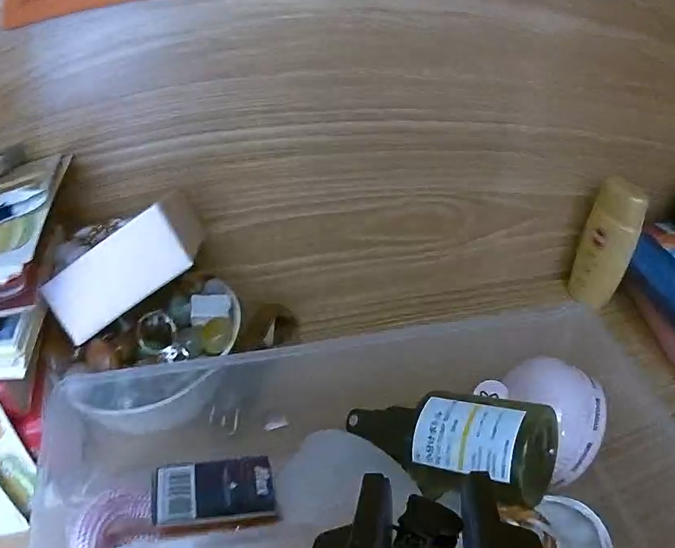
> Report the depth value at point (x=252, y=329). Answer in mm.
311
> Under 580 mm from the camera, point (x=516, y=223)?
yes
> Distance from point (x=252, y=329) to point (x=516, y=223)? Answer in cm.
19.9
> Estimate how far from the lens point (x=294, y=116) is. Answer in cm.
26.6
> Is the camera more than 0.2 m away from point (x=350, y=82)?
yes
